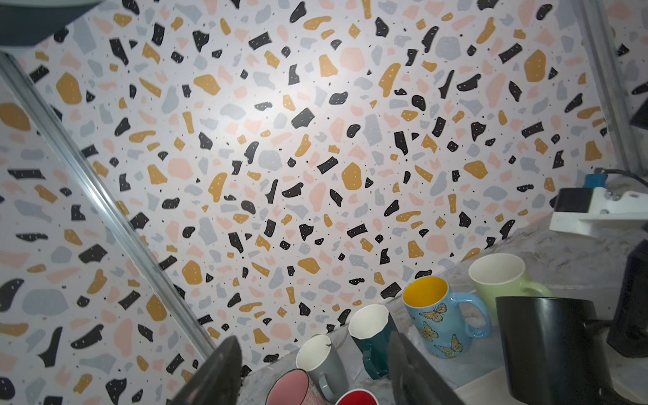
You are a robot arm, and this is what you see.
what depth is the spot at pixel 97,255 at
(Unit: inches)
20.8 in
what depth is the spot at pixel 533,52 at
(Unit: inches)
24.3 in
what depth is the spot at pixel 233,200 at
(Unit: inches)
24.7 in
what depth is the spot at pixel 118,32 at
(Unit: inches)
22.3 in
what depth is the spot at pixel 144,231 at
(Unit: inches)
24.4 in
